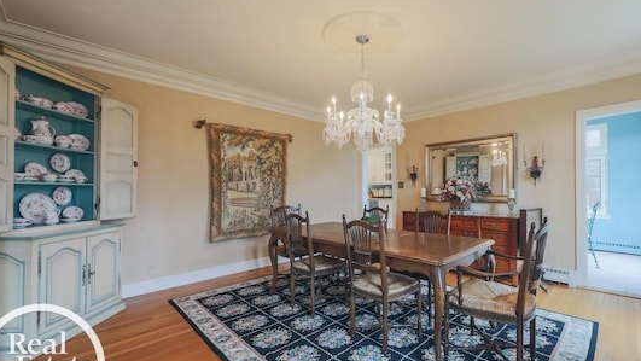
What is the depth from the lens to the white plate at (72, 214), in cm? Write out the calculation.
Edge pixels: (61, 211), (84, 214)
Actual span parallel to the image plane ~ 22.0 cm
Span in pixels = sqrt((84 - 61)**2 + (214 - 211)**2) = 23 px
Focal length ~ 290 px
Distance = focal length * actual span / span in pixels = 290 * 22.0 / 23 = 277.4 cm
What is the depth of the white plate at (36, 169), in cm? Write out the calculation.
Edge pixels: (24, 166), (49, 173)
Actual span parallel to the image plane ~ 22.7 cm
Span in pixels = sqrt((49 - 24)**2 + (173 - 166)**2) = 26 px
Distance = focal length * actual span / span in pixels = 290 * 22.7 / 26 = 253.2 cm
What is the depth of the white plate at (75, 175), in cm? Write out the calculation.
Edge pixels: (65, 171), (87, 180)
Actual span parallel to the image plane ~ 22.4 cm
Span in pixels = sqrt((87 - 65)**2 + (180 - 171)**2) = 24 px
Distance = focal length * actual span / span in pixels = 290 * 22.4 / 24 = 270.7 cm
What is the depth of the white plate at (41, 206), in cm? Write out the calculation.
Edge pixels: (18, 209), (58, 209)
Actual span parallel to the image plane ~ 35.1 cm
Span in pixels = 58 - 18 = 40 px
Distance = focal length * actual span / span in pixels = 290 * 35.1 / 40 = 254.5 cm
